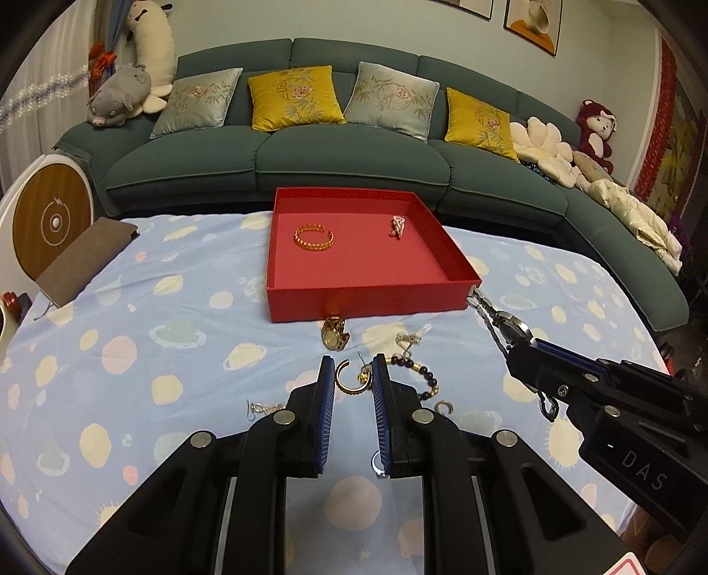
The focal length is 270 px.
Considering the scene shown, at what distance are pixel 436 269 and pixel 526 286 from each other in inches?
6.52

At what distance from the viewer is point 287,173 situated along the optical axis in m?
0.838

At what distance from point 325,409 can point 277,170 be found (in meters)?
0.911

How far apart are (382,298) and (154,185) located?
1.010m

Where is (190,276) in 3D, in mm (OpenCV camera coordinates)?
(-215, -27, 311)

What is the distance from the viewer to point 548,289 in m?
0.398

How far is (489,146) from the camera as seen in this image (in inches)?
43.26

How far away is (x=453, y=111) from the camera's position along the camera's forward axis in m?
1.116

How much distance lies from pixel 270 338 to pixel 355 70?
4.879ft

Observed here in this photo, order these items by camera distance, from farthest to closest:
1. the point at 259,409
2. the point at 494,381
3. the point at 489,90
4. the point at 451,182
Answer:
the point at 489,90 → the point at 451,182 → the point at 494,381 → the point at 259,409

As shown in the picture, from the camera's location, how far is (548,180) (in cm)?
108.6

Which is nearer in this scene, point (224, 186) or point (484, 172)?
point (224, 186)

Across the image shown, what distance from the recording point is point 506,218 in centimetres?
104.6

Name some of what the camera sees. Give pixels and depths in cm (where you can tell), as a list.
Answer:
- gold hoop earring (353, 381)
- silver chain (265, 410)
- gold watch (335, 334): 27.2 cm
- desk (133, 345): 22.5 cm
- beaded bracelet (421, 376)

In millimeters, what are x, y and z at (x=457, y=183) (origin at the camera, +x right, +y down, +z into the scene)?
(382, -426, 918)

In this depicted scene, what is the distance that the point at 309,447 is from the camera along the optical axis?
71mm

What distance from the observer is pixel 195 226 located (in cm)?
38.8

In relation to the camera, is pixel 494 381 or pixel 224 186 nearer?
pixel 494 381
